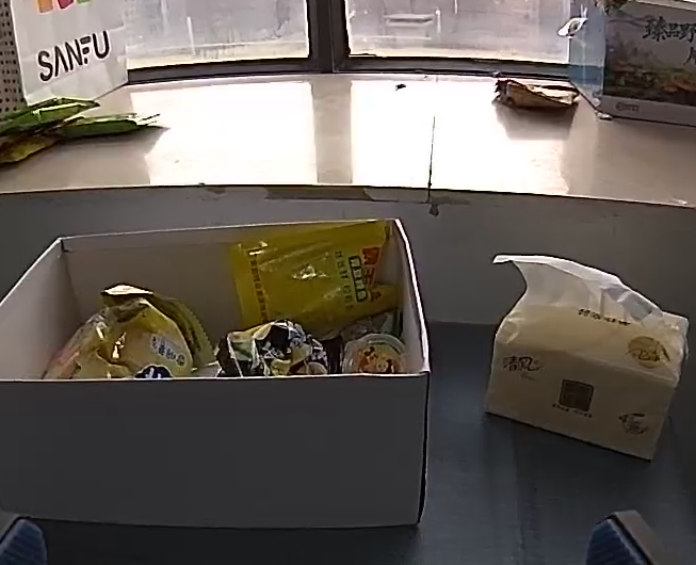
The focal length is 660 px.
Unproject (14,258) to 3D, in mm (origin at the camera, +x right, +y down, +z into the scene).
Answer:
(-359, -31, 644)

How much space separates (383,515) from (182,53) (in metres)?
0.97

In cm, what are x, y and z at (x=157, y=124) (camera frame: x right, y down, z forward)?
(-24.1, -20.5, 79.7)

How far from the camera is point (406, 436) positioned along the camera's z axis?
355mm

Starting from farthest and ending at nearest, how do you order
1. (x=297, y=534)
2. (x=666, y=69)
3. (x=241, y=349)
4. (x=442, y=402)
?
(x=666, y=69) → (x=442, y=402) → (x=241, y=349) → (x=297, y=534)

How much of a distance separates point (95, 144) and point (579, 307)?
1.887ft

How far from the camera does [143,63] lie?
1126mm

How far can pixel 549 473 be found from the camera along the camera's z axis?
1.393ft

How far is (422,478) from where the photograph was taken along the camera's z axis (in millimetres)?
373

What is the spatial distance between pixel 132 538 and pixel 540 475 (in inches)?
10.92

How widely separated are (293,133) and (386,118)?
4.59 inches

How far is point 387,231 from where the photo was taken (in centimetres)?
51.4

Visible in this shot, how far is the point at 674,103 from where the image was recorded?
0.76 metres

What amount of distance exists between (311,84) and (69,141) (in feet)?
1.22

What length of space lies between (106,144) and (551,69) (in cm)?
71.2

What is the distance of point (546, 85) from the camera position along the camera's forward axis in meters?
0.91

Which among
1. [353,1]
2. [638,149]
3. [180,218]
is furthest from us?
[353,1]

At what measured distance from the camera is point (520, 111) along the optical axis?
2.596 ft

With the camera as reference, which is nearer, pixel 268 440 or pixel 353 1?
pixel 268 440

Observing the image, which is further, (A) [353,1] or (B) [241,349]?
(A) [353,1]

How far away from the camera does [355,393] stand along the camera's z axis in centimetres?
34.2

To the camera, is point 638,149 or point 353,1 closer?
point 638,149

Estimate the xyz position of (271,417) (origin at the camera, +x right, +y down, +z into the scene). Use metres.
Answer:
(-0.041, 0.073, 0.348)
